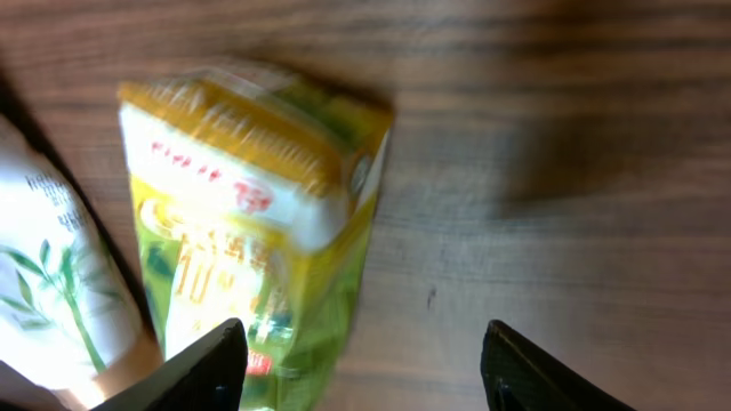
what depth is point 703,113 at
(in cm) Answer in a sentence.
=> From the viewpoint of this photo, point 703,113 is 8.0cm away.
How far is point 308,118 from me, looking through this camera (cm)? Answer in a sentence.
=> From where the picture was taken, point 308,118 is about 9.2cm away.
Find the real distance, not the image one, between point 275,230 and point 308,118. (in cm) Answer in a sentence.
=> The distance from point 275,230 to point 308,118 is 2.9cm.
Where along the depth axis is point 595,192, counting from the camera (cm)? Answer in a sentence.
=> Point 595,192 appears at a camera distance of 9.6cm.
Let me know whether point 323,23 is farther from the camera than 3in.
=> yes
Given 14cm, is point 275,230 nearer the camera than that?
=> yes
